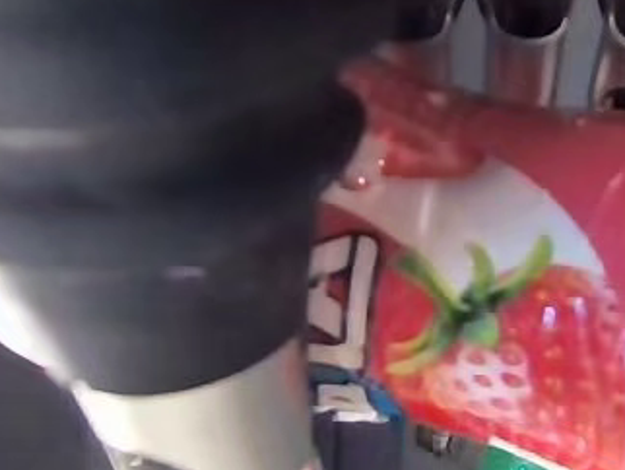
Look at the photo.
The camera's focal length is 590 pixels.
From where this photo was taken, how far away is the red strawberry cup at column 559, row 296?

8.0 cm

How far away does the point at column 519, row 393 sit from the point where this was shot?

8.4 cm

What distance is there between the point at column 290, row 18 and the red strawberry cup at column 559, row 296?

5.4 cm

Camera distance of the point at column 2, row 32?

4.7 cm

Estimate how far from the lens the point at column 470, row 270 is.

8.5 cm

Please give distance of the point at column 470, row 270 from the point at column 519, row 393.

2.0 cm

